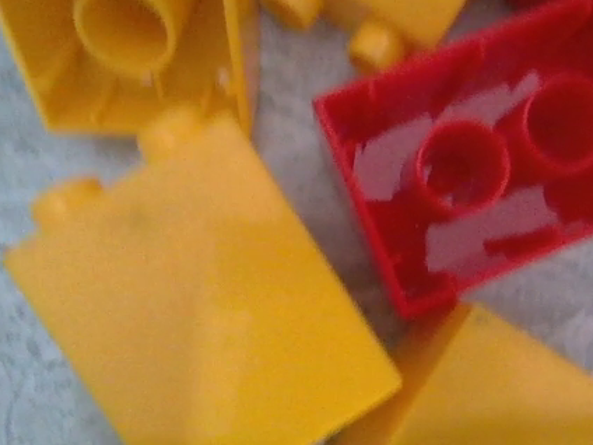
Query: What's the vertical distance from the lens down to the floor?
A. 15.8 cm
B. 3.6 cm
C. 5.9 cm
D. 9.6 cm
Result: D. 9.6 cm
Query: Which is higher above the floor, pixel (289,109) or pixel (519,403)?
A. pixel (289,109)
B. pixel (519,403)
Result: B. pixel (519,403)
